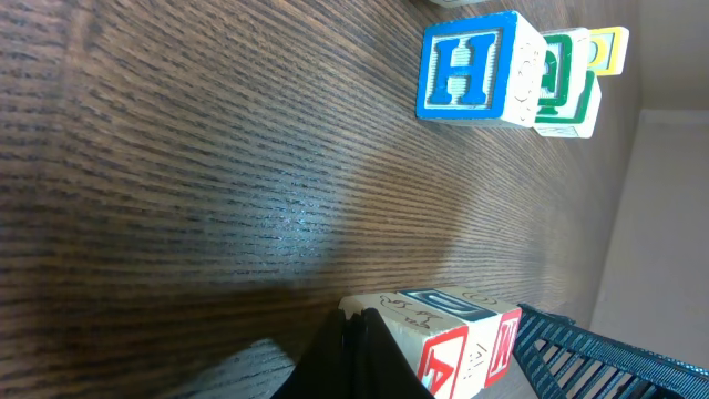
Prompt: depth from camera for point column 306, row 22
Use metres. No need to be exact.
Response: 0.08

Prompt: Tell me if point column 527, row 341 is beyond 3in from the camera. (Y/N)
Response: Y

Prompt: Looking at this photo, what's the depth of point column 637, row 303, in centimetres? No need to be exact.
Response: 68

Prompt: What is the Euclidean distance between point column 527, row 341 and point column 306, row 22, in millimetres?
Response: 155

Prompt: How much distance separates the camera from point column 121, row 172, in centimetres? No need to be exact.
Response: 6

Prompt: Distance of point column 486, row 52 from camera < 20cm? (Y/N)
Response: Y

